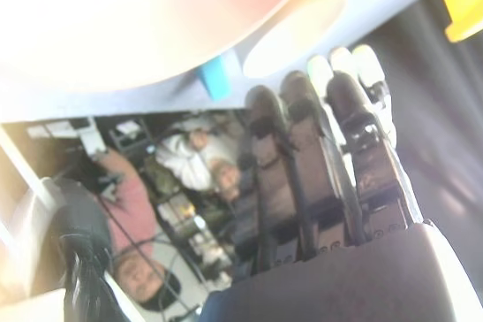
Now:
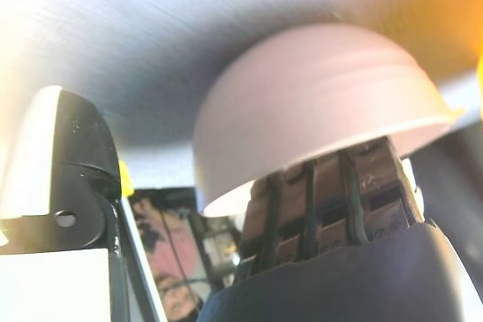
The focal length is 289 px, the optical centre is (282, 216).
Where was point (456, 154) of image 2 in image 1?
[395, 46]
